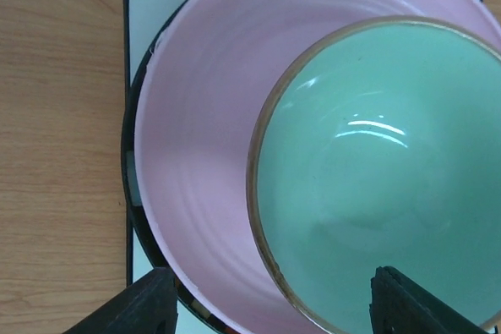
Which side of the image is free of the bowl located at x=394, y=148, right or left? Answer: Left
Relative to the bowl located at x=394, y=148, is the camera's pointing error a leftward one? Answer: Yes
